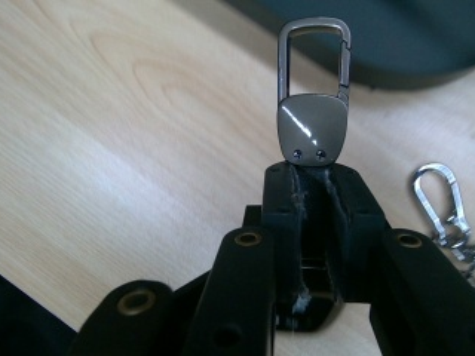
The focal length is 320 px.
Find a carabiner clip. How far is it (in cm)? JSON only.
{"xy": [450, 241], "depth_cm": 16.8}
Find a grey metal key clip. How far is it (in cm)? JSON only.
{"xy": [310, 113], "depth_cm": 9.7}
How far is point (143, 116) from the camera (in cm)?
17.7
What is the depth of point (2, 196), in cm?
17.9
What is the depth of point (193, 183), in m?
0.175
